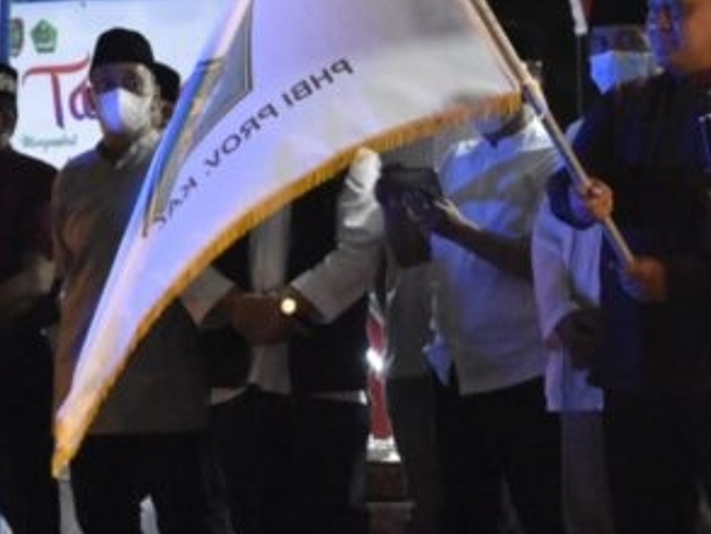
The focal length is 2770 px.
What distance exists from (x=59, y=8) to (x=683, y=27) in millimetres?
7170

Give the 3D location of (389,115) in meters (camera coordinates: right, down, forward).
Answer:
(0.09, -0.40, 7.24)

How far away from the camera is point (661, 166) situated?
24.3ft

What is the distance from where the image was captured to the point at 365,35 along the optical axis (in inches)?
287

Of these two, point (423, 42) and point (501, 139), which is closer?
point (423, 42)

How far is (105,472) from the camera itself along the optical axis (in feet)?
30.6

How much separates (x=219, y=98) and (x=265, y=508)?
222 cm

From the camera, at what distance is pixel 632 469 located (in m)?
7.40

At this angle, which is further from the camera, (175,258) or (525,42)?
(525,42)

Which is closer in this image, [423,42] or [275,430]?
[423,42]

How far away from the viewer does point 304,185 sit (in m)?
7.18

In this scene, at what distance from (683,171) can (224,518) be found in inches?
128

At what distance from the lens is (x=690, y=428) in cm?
733

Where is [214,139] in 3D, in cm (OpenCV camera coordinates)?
(-36, -33, 717)

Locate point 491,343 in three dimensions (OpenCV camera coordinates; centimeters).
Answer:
(43, 24, 879)

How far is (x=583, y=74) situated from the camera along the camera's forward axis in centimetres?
1286

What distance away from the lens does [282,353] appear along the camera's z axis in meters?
9.04

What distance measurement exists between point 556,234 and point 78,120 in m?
5.94

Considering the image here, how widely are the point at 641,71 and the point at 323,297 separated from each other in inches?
49.6

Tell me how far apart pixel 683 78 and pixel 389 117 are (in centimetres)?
83

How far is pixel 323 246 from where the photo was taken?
29.9 feet
